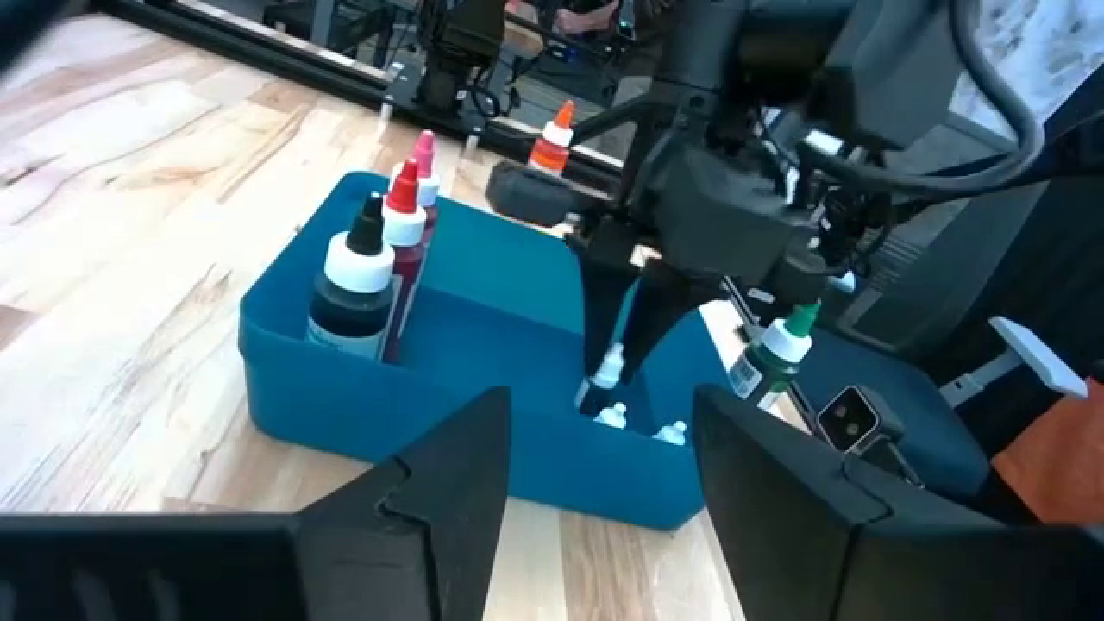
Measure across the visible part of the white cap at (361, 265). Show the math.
Actual size ≈ 2.6 cm
Opposite edges: (327, 255), (390, 274)
Apparent size = √((390 − 327)² + (274 − 255)²) = 66 px
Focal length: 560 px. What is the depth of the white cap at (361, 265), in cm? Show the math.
Depth = focal length × actual size / apparent size = 560 × 2.6 / 66 = 22.1 cm
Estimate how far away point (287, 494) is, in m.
0.24
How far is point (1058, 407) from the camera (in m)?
1.51
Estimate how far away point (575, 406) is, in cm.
37.0
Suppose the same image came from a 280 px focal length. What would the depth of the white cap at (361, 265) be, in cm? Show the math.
Depth = focal length × actual size / apparent size = 280 × 2.6 / 66 = 11.0 cm
